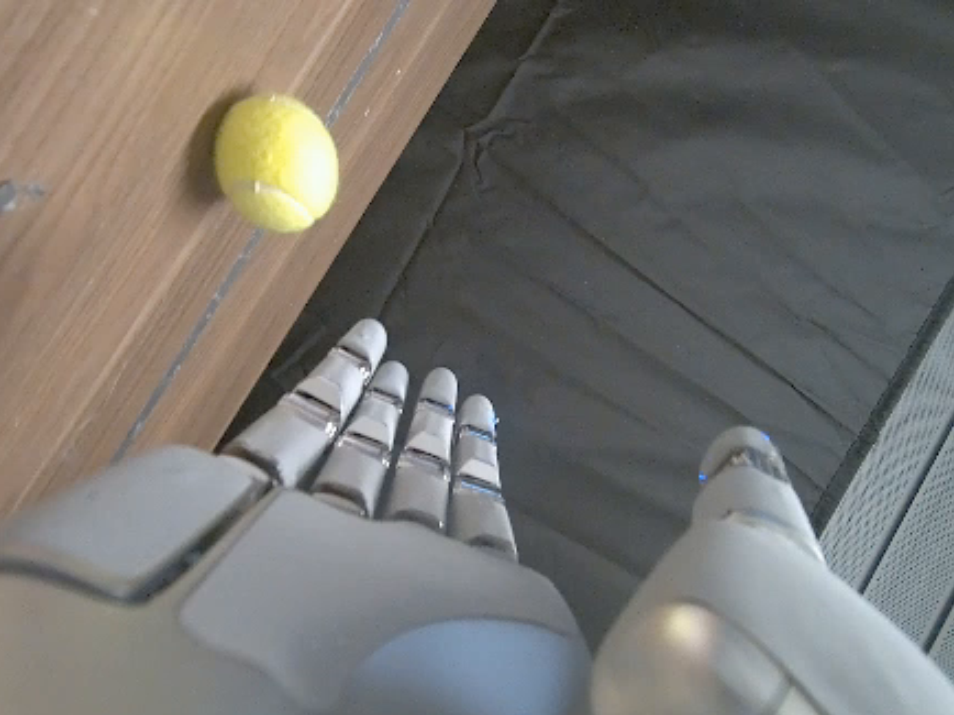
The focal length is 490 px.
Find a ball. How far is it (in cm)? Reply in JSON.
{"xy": [280, 161], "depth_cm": 24.7}
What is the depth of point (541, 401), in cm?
68.8
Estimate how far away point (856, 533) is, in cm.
131.6
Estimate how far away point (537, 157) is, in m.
0.667
